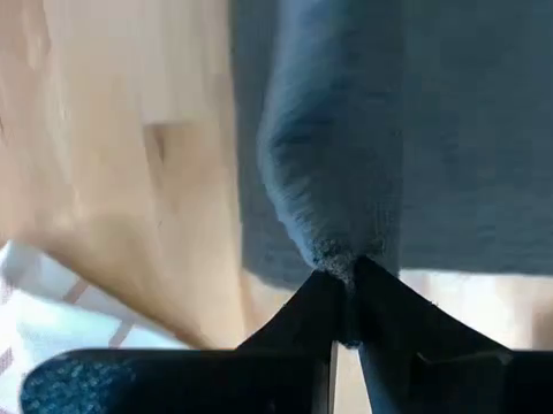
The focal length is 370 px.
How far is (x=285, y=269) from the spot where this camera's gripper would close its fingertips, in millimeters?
95

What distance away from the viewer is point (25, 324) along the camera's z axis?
19.6cm

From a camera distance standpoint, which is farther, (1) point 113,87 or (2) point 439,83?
(1) point 113,87

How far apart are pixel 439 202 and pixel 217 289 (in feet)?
0.422

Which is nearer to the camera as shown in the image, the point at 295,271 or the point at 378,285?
the point at 378,285

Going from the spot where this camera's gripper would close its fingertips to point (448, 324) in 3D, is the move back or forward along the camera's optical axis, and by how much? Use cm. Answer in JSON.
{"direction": "back", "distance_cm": 4.5}

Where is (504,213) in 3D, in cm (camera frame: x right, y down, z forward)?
(10.6, 0.3, 16.4)

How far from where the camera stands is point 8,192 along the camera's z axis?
0.781 ft

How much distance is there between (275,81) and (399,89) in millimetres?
56

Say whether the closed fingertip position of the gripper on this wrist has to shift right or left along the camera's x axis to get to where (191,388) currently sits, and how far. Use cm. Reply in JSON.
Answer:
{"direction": "left", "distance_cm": 2.9}

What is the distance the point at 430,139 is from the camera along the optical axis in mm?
165

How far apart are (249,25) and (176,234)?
0.115 meters

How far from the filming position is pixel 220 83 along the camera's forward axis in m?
0.188

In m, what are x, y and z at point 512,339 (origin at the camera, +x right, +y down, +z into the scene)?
(0.119, 0.068, 0.176)

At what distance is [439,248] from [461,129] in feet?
0.190

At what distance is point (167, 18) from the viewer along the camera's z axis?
7.39 inches

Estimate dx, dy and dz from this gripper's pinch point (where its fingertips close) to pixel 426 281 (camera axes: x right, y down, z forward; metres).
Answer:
(0.055, 0.017, 0.073)

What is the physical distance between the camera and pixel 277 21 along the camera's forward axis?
17.3 cm

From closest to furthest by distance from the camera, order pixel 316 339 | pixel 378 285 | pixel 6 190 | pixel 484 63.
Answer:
pixel 316 339
pixel 378 285
pixel 484 63
pixel 6 190

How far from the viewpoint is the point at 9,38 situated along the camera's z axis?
214mm

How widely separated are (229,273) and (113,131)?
0.099m

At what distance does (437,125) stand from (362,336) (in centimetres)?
11.6

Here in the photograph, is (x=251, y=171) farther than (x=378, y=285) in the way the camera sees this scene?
Yes

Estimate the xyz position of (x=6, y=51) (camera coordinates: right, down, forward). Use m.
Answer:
(-0.145, -0.084, 0.216)

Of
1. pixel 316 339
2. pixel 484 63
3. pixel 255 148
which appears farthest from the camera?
pixel 255 148

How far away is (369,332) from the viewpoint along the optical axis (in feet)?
0.258

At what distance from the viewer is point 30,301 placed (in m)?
0.195
